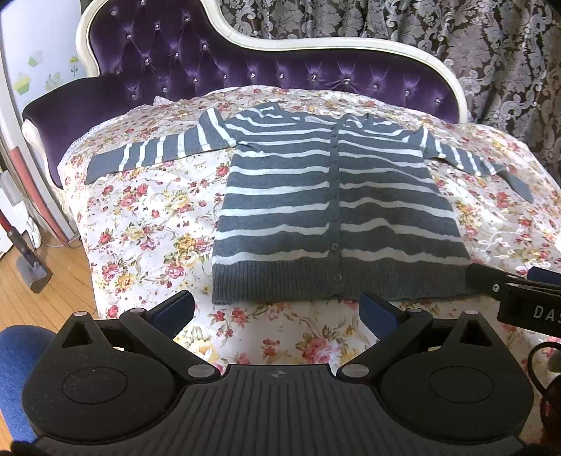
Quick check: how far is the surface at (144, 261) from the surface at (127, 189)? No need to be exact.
17 centimetres
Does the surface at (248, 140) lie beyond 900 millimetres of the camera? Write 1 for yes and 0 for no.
0
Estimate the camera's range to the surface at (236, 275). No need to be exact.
24 centimetres
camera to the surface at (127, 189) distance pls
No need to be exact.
37 centimetres
